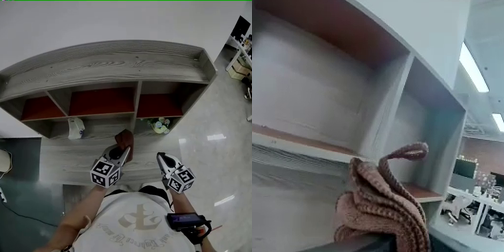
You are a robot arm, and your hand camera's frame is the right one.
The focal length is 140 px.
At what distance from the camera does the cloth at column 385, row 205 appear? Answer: 0.3 ft
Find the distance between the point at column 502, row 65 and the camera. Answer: 5.9 ft
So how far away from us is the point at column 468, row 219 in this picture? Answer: 7.5 ft
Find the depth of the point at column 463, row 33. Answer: 2.0 ft
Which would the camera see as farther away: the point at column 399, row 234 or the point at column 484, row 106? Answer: the point at column 484, row 106
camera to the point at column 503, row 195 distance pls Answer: 5.0 ft
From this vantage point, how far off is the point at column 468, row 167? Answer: 7.0 ft
